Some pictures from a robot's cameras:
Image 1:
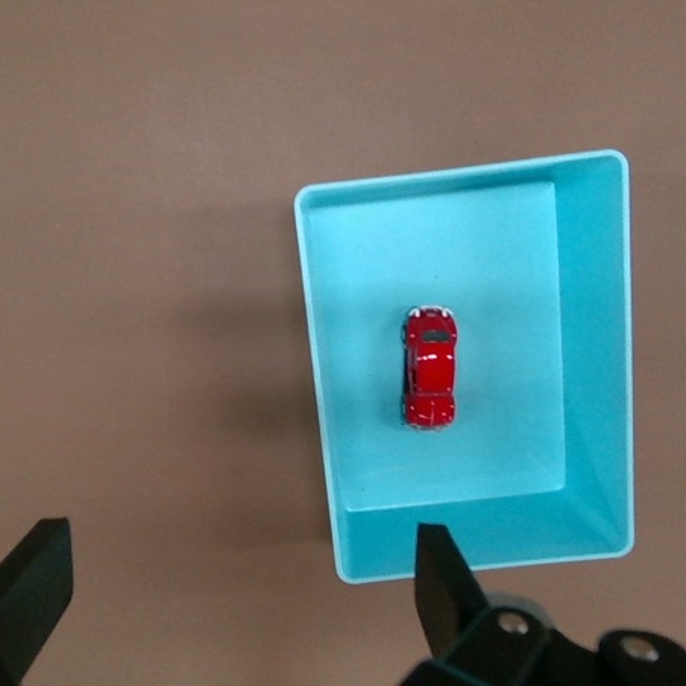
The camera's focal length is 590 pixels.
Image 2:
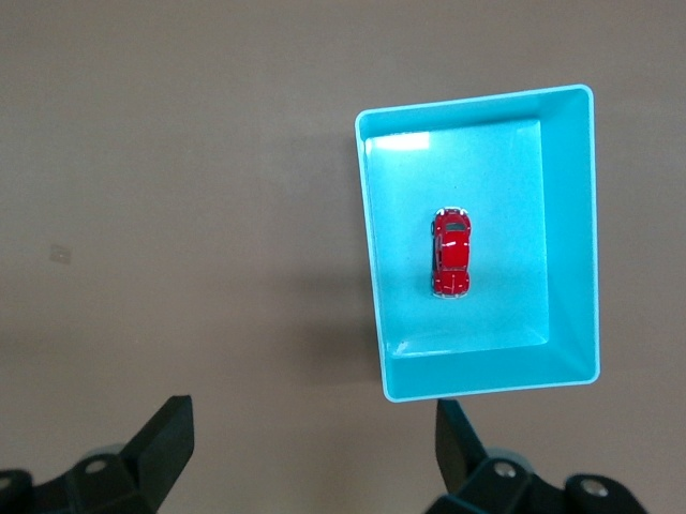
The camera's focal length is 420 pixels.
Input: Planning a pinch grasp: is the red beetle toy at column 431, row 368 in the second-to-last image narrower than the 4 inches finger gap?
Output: Yes
